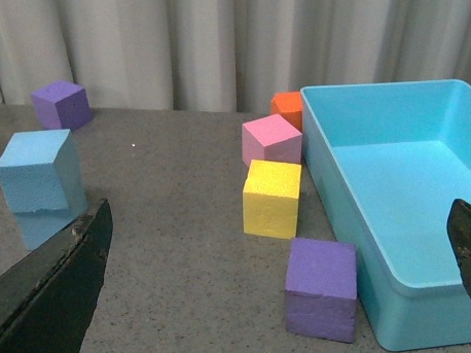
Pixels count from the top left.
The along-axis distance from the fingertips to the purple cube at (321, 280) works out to 0.151 m.
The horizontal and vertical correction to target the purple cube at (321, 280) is 0.061 m right and 0.217 m down.
